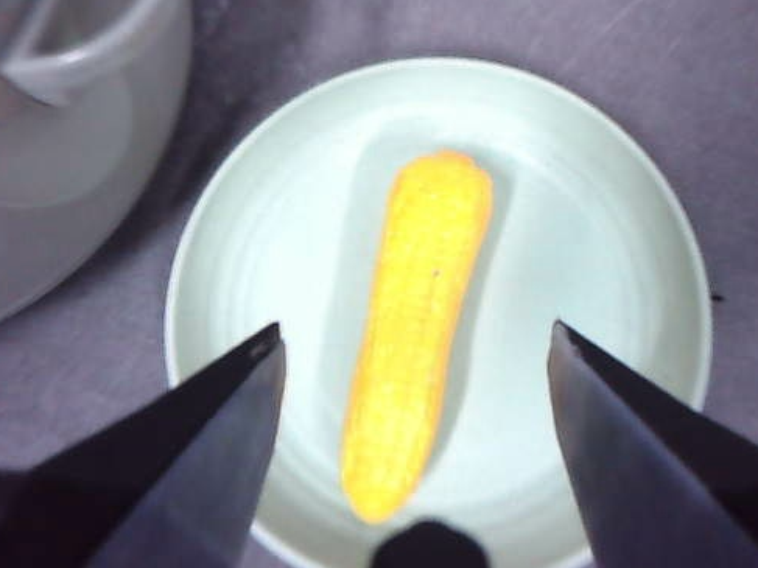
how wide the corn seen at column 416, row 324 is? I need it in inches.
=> approximately 1.2 in
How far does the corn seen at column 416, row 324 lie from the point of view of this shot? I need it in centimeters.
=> approximately 24.2 cm
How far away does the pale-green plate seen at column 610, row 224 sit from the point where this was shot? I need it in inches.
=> approximately 11.0 in
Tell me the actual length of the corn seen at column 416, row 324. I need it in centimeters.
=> approximately 13.1 cm
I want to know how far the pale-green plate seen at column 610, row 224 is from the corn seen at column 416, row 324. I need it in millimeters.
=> approximately 92 mm
